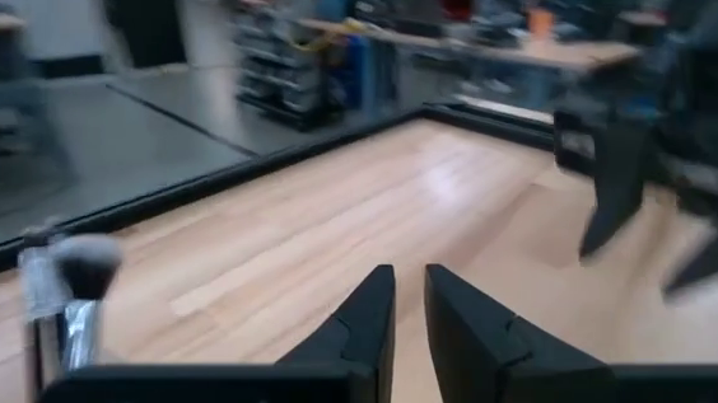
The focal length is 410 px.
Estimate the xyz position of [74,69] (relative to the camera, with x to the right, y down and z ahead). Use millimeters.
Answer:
(-2696, -1253, 4013)

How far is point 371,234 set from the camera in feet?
1.31

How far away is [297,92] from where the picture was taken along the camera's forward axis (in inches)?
118.66

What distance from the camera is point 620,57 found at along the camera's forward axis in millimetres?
1785

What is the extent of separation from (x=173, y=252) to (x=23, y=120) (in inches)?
105.78

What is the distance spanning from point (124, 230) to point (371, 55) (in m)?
2.66

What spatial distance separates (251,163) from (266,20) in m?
2.80

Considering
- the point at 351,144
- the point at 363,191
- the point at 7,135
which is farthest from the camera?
the point at 7,135

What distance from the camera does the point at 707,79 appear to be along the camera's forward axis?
204mm

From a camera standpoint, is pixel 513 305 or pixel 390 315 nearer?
pixel 390 315

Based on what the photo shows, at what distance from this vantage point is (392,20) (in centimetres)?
235.7

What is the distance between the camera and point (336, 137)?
0.59m

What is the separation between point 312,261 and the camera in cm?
36.0

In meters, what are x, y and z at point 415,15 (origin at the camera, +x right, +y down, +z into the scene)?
(0.311, -1.015, 2.270)

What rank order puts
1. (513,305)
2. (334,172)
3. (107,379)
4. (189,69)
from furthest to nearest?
(189,69), (334,172), (513,305), (107,379)

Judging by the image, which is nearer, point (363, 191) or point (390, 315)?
point (390, 315)

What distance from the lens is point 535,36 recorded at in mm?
2044

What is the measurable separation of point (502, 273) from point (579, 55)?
177.8cm

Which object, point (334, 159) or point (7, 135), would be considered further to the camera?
point (7, 135)

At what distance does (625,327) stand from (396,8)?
239.4 cm

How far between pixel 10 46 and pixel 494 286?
2565mm

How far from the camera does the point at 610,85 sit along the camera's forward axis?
184.2 cm

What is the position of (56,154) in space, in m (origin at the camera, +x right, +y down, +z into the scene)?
(-1.665, -0.258, 2.321)
